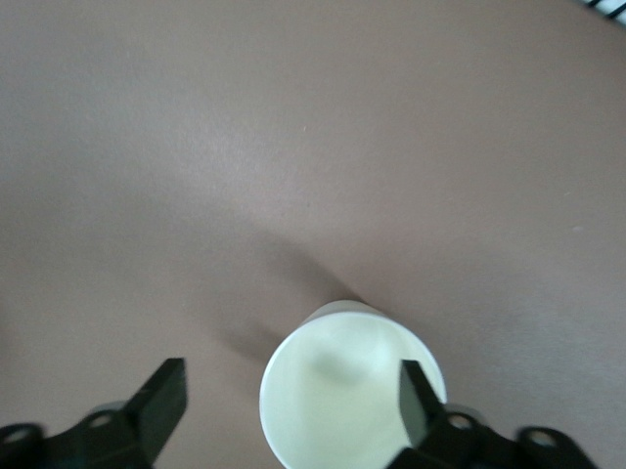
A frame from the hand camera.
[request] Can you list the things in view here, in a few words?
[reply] A white cup, black gripper fingers, a plain greyish-brown surface, and part of a pale, dark-striped object.
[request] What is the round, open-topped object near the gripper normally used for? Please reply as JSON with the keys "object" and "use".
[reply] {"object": "cup", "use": "holding drinks"}
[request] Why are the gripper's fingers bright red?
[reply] They aren't red; they're black.
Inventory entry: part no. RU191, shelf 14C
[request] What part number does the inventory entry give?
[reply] RU191
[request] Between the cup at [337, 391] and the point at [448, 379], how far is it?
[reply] Roughly 69 mm
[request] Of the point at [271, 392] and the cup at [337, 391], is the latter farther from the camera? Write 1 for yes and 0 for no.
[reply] 1
